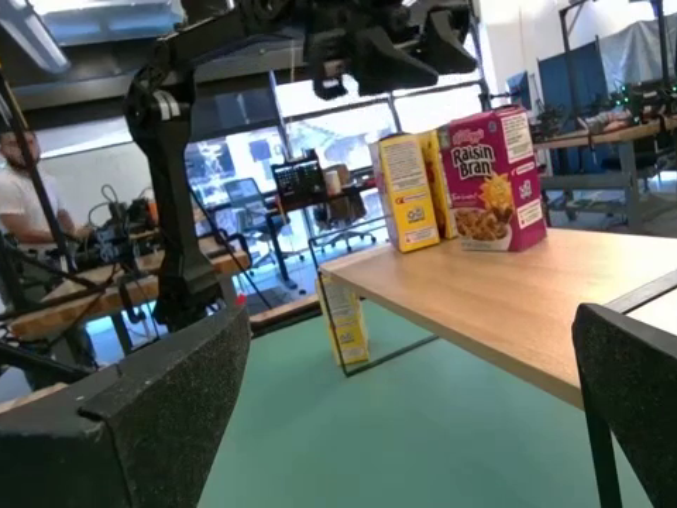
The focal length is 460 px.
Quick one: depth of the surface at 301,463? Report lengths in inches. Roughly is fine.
The surface at 301,463 sits about 17 inches away.
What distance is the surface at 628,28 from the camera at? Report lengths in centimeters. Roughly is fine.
Around 392 centimeters.
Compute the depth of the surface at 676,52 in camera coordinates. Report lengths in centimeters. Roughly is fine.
Looks like 456 centimeters.
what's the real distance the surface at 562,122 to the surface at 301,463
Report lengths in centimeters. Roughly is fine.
Around 425 centimeters, point to point.
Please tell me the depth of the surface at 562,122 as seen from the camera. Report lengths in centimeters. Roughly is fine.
Close to 392 centimeters.
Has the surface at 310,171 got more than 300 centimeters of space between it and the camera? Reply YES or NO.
YES
